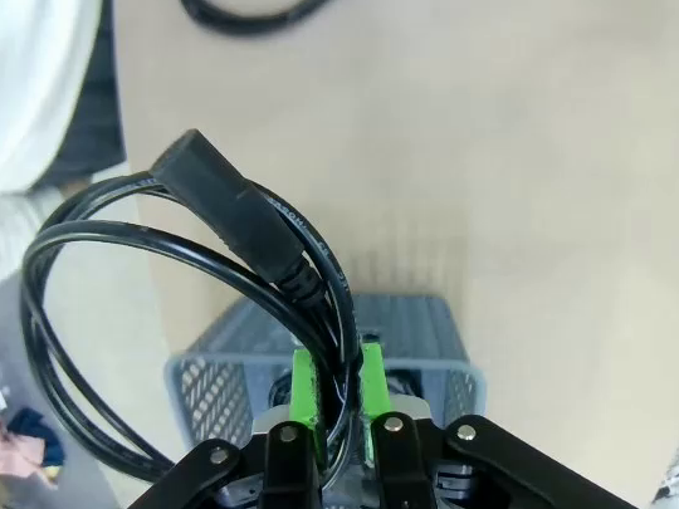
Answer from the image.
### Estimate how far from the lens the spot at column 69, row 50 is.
Around 309 millimetres

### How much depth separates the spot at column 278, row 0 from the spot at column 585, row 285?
Around 49 millimetres

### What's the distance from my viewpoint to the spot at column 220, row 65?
Around 350 millimetres

